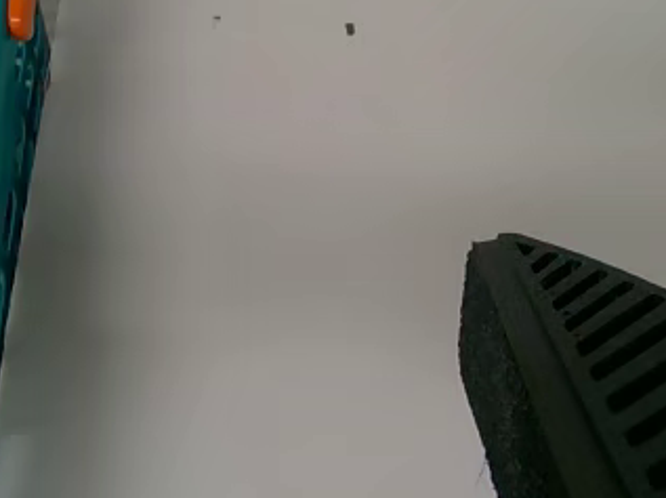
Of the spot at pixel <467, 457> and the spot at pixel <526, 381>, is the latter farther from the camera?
Nope.
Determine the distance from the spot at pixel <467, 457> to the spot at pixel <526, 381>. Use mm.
203 millimeters.
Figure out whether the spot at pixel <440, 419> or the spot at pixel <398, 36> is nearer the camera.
The spot at pixel <440, 419>.
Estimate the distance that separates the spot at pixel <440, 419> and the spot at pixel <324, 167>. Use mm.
106 millimeters.
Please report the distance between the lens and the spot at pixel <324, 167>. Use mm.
326 millimeters.
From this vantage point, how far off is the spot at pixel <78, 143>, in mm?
325 millimeters.
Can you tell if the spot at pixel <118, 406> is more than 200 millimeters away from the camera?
Yep.
